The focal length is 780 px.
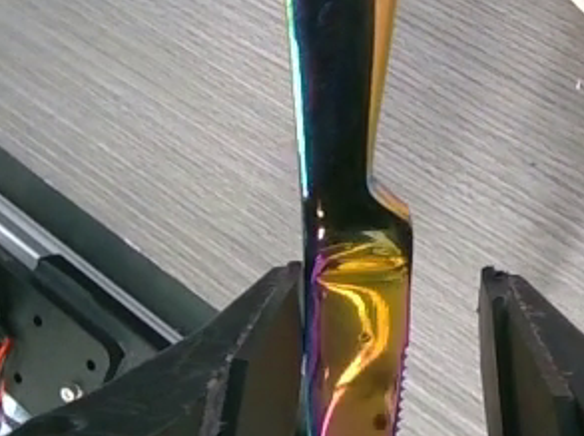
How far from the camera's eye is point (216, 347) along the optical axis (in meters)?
0.106

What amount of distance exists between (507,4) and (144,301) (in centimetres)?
23.7

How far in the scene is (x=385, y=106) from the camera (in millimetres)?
316

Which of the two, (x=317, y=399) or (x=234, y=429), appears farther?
(x=317, y=399)

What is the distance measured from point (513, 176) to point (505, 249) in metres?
0.030

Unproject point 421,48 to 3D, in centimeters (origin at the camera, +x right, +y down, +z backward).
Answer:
(5.1, -6.7, -30.3)

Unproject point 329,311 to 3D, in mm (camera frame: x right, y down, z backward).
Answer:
(7, 16, -136)

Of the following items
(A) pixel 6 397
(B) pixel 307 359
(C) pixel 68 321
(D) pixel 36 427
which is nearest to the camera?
(D) pixel 36 427

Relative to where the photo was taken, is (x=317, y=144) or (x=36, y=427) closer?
(x=36, y=427)

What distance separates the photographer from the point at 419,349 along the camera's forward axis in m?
0.329

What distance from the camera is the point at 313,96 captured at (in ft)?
0.388

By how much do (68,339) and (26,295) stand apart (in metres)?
0.034

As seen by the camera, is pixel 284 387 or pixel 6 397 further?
pixel 6 397

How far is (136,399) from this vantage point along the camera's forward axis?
88mm

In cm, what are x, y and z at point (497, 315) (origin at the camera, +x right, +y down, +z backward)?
(3.4, 1.6, -12.6)

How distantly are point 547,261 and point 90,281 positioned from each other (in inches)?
9.65

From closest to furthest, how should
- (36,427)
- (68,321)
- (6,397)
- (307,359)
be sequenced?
(36,427) → (307,359) → (68,321) → (6,397)

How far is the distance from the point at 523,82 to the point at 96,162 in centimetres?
22.0

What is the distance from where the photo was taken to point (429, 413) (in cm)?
33.2

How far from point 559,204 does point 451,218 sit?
4.4cm

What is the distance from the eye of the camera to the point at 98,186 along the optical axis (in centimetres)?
40.8

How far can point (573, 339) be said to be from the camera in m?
0.102

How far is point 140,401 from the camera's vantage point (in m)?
0.087
